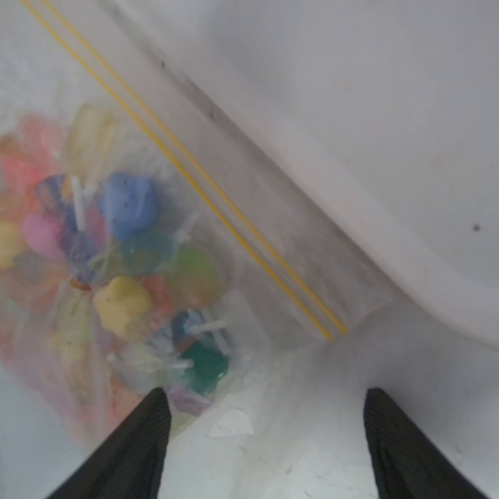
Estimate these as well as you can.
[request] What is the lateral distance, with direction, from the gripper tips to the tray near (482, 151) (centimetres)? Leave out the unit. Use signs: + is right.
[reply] +4.9
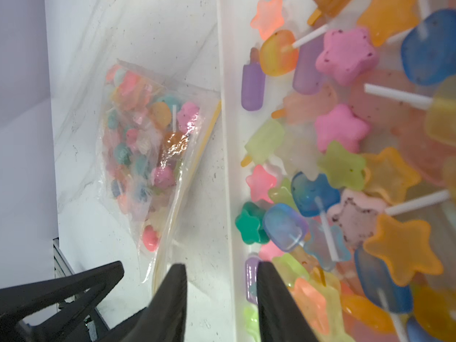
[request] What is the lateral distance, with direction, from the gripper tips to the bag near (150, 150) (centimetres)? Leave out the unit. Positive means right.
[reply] -6.4
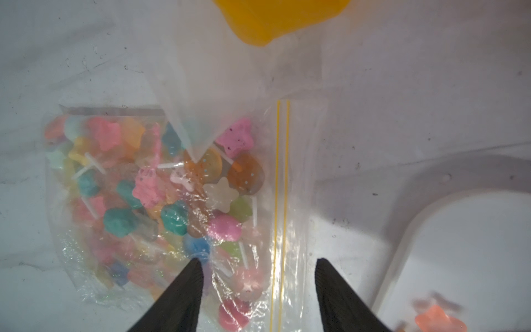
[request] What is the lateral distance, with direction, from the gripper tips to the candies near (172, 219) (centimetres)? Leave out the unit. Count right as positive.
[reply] -6.1
